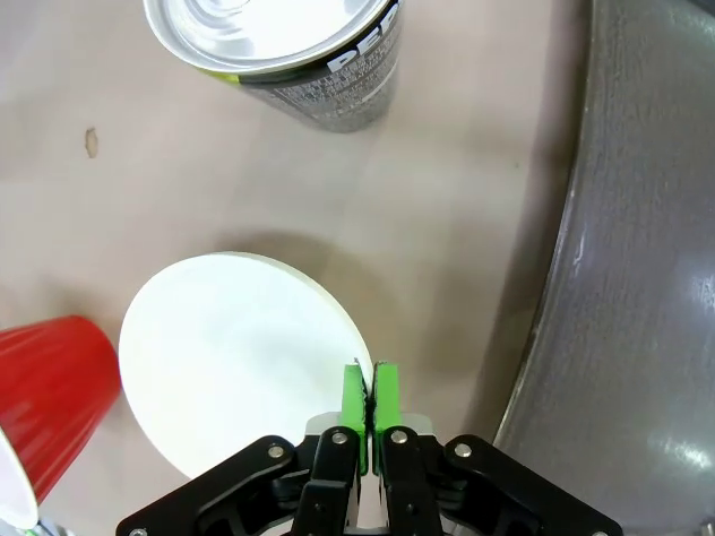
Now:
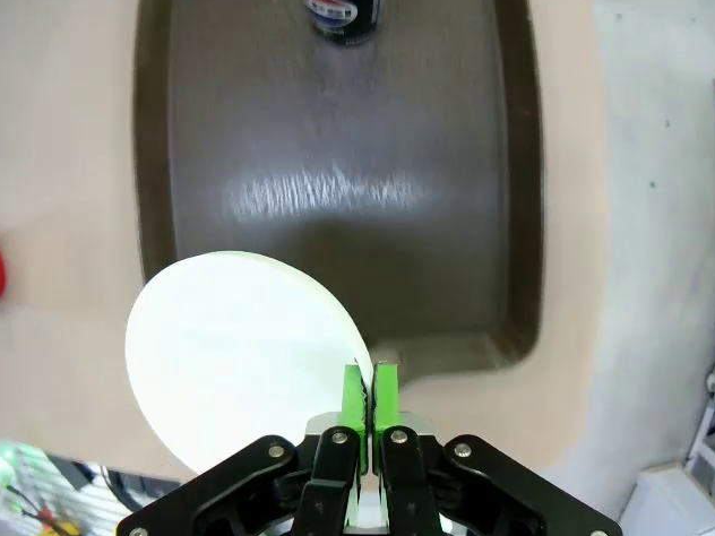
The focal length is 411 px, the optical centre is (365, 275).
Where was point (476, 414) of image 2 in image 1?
out of view
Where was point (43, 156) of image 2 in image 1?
[262, 237]
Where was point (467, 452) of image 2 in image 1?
on the gripper
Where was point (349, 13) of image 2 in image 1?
moved
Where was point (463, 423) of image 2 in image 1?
out of view
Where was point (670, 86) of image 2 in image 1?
out of view
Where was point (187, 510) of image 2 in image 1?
on the gripper
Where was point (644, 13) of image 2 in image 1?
out of view
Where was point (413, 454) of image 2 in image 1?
on the gripper
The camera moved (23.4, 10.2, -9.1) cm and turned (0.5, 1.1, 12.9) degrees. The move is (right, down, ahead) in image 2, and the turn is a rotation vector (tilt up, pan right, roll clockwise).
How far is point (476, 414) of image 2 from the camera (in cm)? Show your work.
In image 1: out of view, so can't triangulate
Depth ≈ 32.4 cm
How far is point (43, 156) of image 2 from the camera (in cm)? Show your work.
In image 1: (262, 237)
Lens distortion: too large to triangulate
Depth ≈ 27.6 cm
